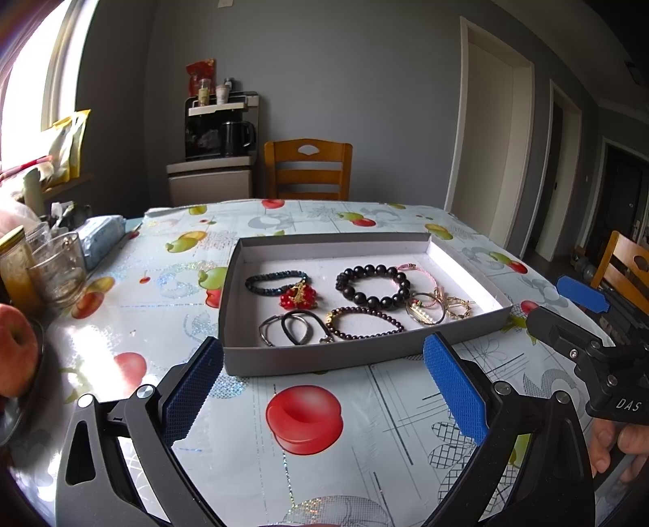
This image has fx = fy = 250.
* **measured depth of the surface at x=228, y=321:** 20.5 centimeters.
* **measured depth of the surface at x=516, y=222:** 187.1 centimeters.
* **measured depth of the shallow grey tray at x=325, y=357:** 18.0 centimeters.
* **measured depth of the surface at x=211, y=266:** 32.6 centimeters.
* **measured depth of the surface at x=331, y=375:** 19.2 centimeters.
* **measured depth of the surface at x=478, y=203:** 188.8 centimeters.
